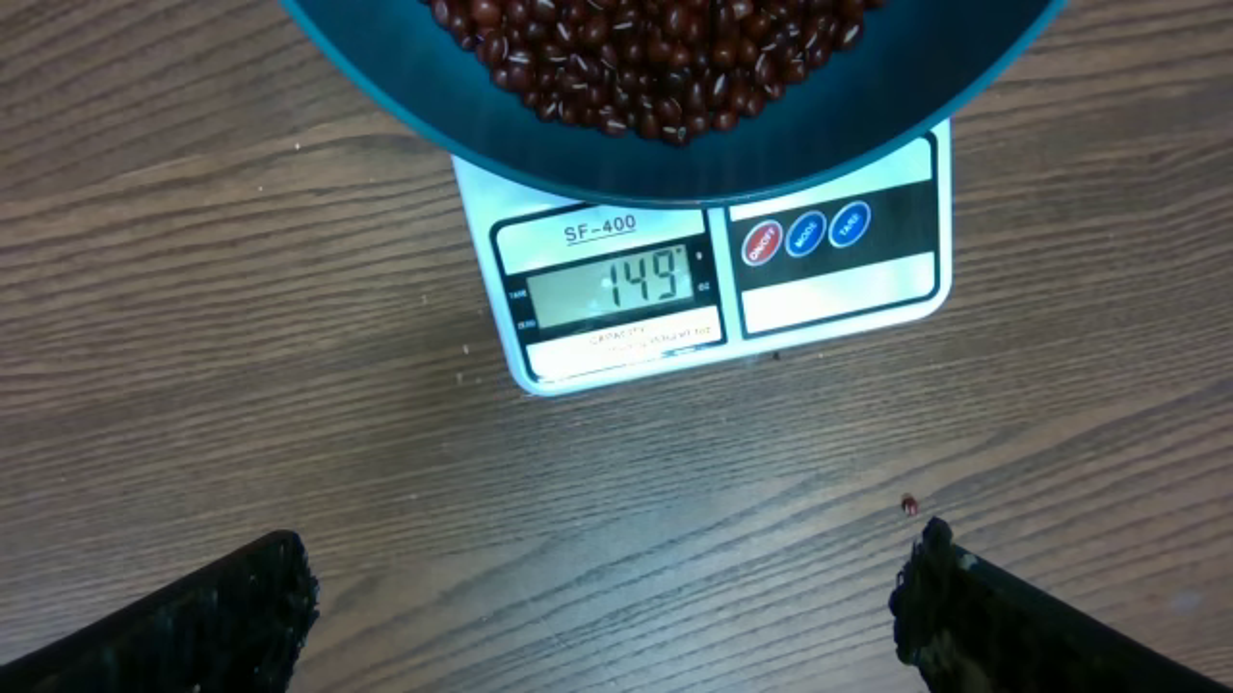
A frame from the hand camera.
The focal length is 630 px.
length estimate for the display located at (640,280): 52 mm.
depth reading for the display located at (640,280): 205 mm.
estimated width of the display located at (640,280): 17 mm.
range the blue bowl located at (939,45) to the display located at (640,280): 104 mm.
